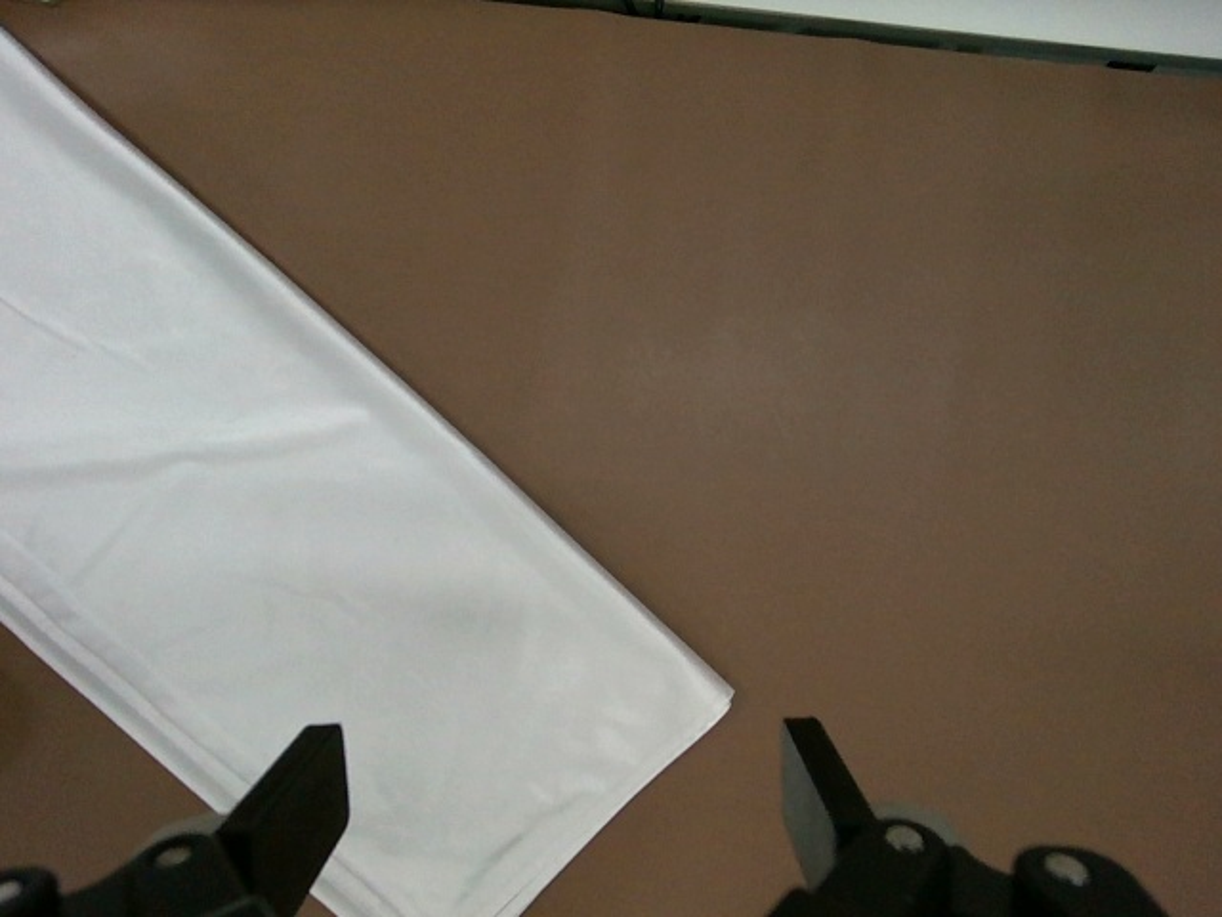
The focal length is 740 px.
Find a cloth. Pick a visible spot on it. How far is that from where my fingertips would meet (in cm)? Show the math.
Where the fingertips would meet: pixel (567, 730), depth: about 16.4 cm
Cloth: pixel (289, 518), depth: about 58.7 cm
Forward = object depth - fingertip depth = 58.7 - 16.4 = 42.3 cm
Right of the fingertips: about -25.0 cm
Down from the fingertips: about -1.4 cm
Straight-line distance = sqrt(forward^2 + right^2 + down^2) = sqrt(42.3^2 + (-25.0)^2 + (-1.4)^2) = 49.2 cm
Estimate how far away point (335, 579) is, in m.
0.587
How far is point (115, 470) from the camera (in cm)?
58.3
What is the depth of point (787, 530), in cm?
58.4
